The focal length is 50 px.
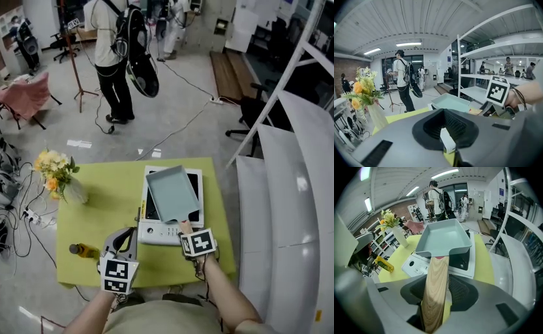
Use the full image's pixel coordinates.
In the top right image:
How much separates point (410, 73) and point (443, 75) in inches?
119.77

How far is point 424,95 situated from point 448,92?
3.955 ft

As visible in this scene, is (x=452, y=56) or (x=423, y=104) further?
(x=452, y=56)

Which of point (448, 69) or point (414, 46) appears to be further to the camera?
point (448, 69)

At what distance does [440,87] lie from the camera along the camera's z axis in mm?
3528

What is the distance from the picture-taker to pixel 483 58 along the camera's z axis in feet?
3.353

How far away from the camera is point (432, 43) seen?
287.5cm

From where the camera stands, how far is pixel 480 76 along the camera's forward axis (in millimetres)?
699

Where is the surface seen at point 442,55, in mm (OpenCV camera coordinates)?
(332, -2302, 4068)

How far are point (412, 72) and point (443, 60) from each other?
3.451 m

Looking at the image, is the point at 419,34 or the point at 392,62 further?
the point at 392,62

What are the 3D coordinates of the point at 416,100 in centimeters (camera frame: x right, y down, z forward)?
(-91.9, 71.8, 218.7)

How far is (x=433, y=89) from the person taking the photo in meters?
3.459

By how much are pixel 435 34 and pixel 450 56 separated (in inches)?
98.56

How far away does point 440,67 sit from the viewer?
4.145 metres

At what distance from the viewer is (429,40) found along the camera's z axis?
2530 millimetres

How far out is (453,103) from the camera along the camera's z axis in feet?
1.151

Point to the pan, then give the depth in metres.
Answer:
[451, 102], 0.363 metres
